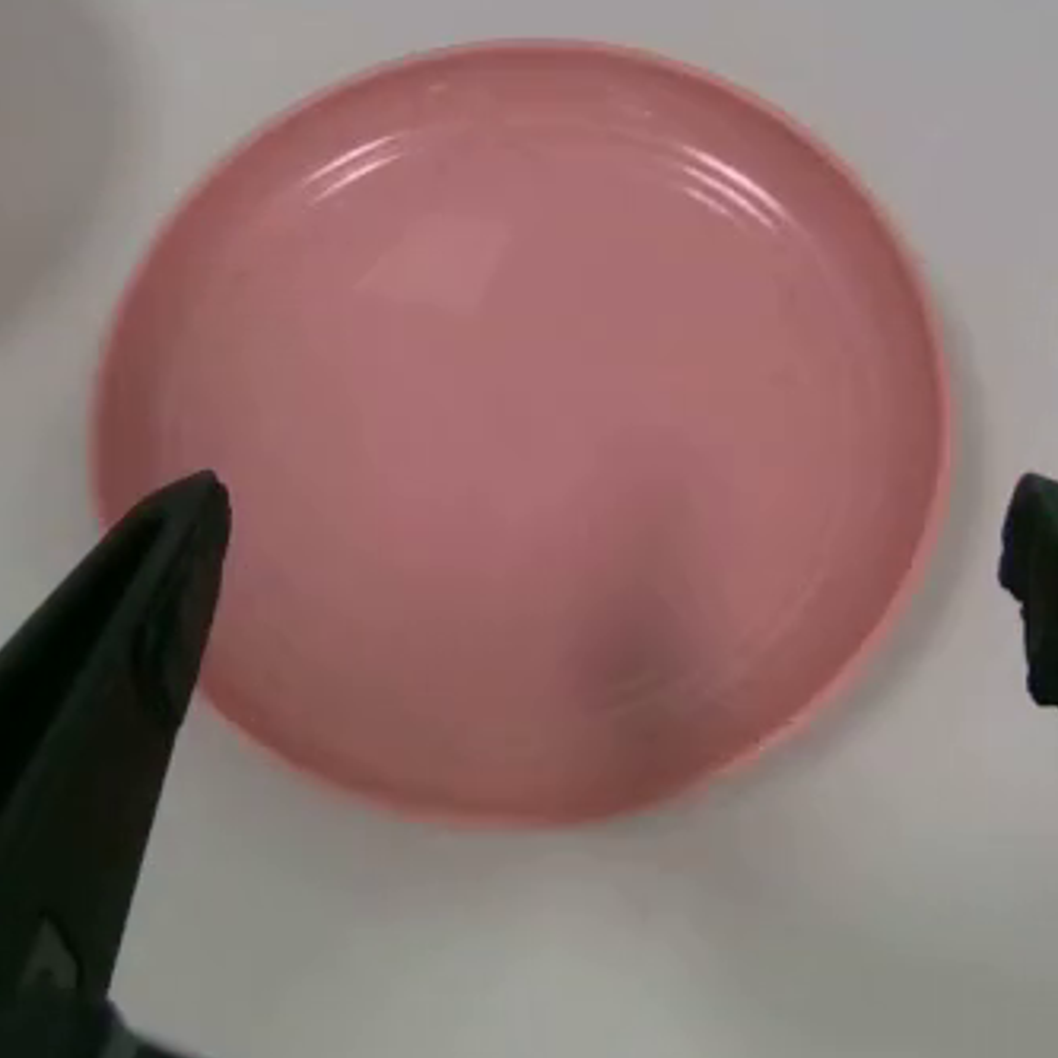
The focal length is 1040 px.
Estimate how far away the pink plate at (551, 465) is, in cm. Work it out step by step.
Real span: about 16.8 cm
Edges: (334, 90), (724, 764)
Span in the image = sqrt((724 - 334)^2 + (764 - 90)^2) = 779 px
Distance = focal length * real span / span in the image = 1040 * 16.8 / 779 = 22.4 cm
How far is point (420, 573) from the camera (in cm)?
21.3
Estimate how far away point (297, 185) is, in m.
0.229
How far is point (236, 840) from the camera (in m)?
0.198
